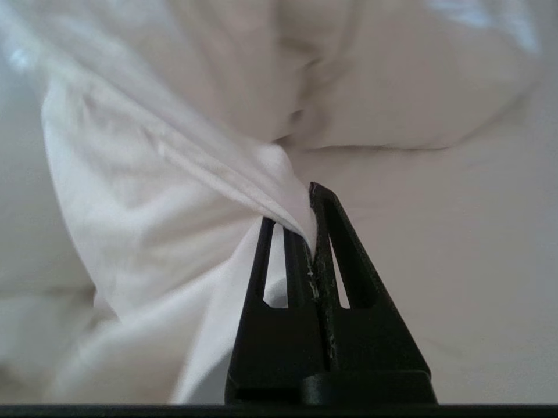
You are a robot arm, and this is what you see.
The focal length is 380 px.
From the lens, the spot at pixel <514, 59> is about five hundred eighteen millimetres away.
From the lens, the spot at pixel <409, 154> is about four hundred ninety-five millimetres away.
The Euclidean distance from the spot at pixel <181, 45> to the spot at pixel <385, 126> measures two hundred sixty-three millimetres.
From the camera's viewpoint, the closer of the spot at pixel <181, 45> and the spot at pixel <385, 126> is the spot at pixel <181, 45>.
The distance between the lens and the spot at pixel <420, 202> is four hundred fifty-four millimetres.
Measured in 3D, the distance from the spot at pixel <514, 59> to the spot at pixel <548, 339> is three hundred seventy-eight millimetres.
